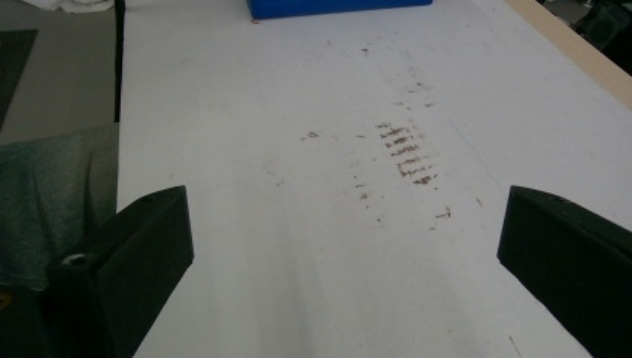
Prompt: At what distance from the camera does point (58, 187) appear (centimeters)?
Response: 35.1

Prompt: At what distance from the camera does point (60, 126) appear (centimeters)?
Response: 108.9

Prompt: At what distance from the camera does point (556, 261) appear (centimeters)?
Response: 7.7

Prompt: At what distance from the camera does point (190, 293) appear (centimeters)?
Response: 20.7

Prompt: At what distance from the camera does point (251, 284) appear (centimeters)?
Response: 21.4

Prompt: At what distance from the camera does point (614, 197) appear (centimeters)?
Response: 27.7

